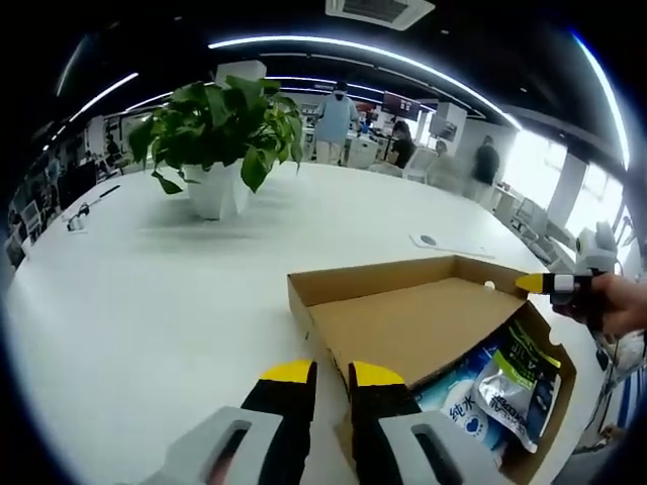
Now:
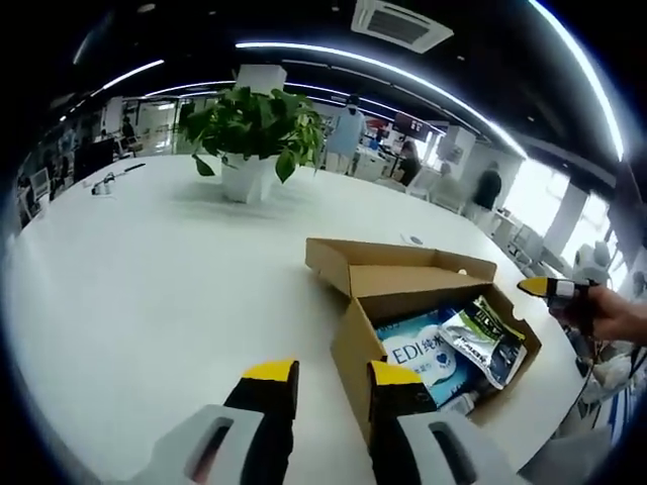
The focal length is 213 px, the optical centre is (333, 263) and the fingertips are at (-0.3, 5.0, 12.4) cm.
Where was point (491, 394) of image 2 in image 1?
[524, 455]
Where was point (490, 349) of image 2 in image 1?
[527, 398]
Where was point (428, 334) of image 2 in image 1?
[457, 398]
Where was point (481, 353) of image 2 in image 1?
[518, 408]
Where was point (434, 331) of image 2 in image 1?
[464, 391]
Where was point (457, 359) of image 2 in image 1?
[490, 422]
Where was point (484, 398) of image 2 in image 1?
[514, 455]
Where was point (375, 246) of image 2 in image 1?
[379, 268]
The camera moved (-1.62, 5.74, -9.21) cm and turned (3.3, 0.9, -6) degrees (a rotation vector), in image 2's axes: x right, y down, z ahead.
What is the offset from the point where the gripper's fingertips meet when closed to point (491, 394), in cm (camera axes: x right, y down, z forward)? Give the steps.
In image 1: (524, 455)
Lens distortion: too large to triangulate
Depth ≈ 17.2 cm
Right of the camera ≈ 19.8 cm
Down from the camera ≈ 16.4 cm
Offset = (right, down, depth) − fingertips = (19.8, 16.4, 17.2) − (-0.3, 5.0, 12.4) = (20.1, 11.4, 4.8) cm
Between the fingers? no
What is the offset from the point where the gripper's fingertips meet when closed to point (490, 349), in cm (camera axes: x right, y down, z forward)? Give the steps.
In image 1: (527, 398)
Lens distortion: too large to triangulate
Depth ≈ 20.1 cm
Right of the camera ≈ 20.1 cm
Down from the camera ≈ 11.0 cm
Offset = (right, down, depth) − fingertips = (20.1, 11.0, 20.1) − (-0.3, 5.0, 12.4) = (20.4, 6.0, 7.7) cm
Between the fingers? no
